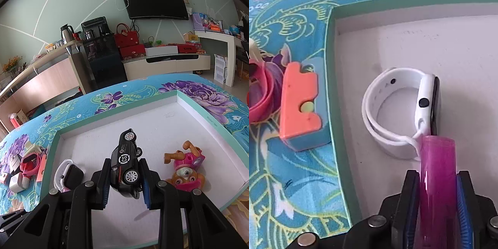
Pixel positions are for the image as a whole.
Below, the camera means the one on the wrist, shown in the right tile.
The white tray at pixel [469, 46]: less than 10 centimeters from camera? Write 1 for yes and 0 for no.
0
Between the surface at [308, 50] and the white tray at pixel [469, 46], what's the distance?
~15.0 centimeters
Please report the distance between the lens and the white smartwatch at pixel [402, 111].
~15.9 centimeters
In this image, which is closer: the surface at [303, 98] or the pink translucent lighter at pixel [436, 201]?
The pink translucent lighter at pixel [436, 201]
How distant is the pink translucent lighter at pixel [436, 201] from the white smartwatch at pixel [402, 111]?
~7.4 centimeters
